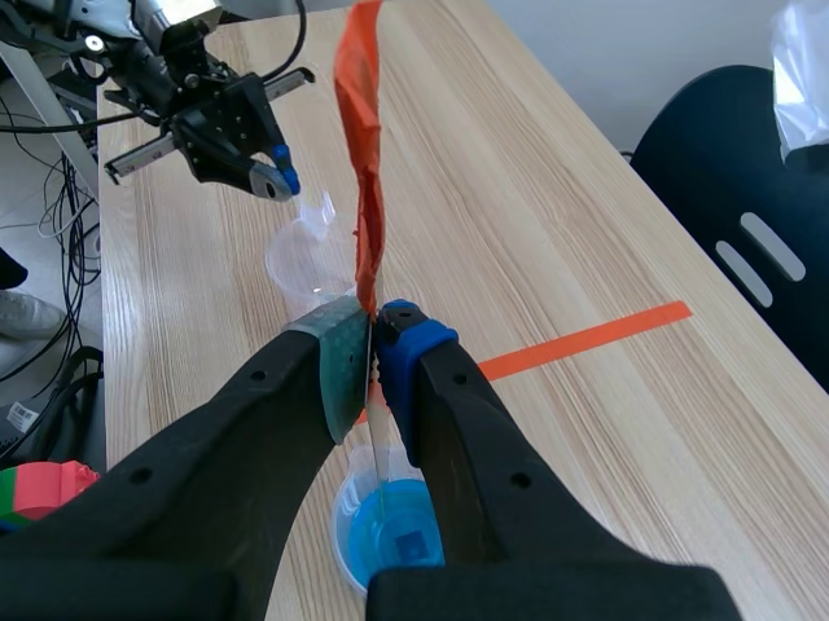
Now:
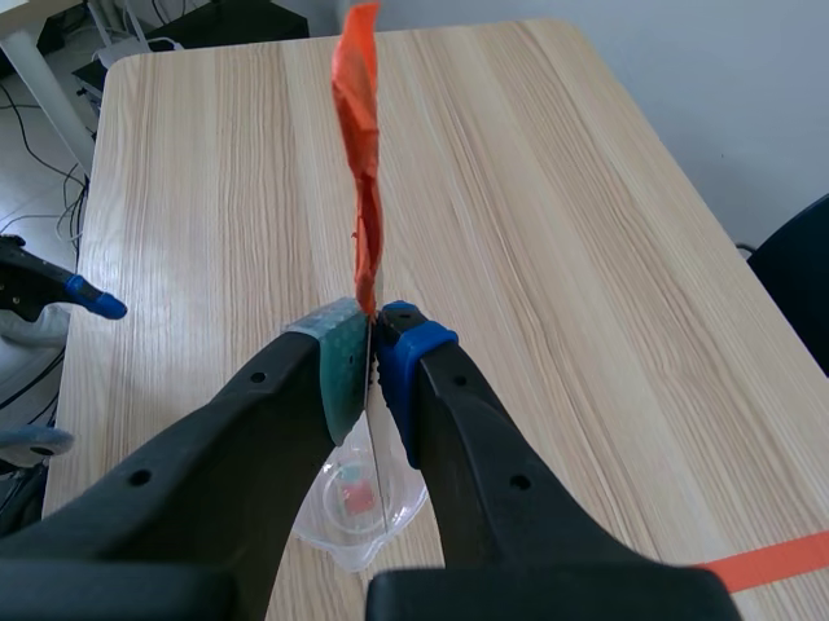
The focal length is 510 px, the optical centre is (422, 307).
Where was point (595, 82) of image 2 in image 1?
[496, 37]
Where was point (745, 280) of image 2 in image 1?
[614, 162]
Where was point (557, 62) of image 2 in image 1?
[466, 26]
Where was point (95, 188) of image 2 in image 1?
[103, 141]
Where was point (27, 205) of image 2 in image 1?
[3, 218]
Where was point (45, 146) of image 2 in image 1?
[14, 164]
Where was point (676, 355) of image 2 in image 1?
[564, 212]
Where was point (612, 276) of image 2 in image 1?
[514, 167]
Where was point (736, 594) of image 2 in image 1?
[609, 348]
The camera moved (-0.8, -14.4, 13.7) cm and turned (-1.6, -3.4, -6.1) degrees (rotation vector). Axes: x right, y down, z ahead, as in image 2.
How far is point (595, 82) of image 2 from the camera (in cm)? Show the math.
Same point in image 1: (496, 37)
Lens distortion: small
Corrected for the turn = (496, 37) rotated by (1.6, 3.4, 6.1) degrees = (559, 26)
Parallax in y = 26 − 82 = -56 px
Pixels from centre = 26 − 307 = -281 px
Depth = (focal length × move down − pixels from centre × move ahead) / parallax = (510 × (-14.4) − (-281) × 13.7) / (-56) = (-7344 − (-3849.7)) / (-56) = -3494.3 / (-56) = 62.4 cm
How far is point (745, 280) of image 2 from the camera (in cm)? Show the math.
Same point in image 1: (614, 162)
Lens distortion: small
Corrected for the turn = (614, 162) rotated by (1.6, 3.4, 6.1) degrees = (667, 166)
Parallax in y = 166 − 280 = -114 px
Pixels from centre = 166 − 307 = -141 px
Depth = (focal length × move down − pixels from centre × move ahead) / parallax = (510 × (-14.4) − (-141) × 13.7) / (-114) = (-7344 − (-1931.7)) / (-114) = -5412.3 / (-114) = 47.5 cm
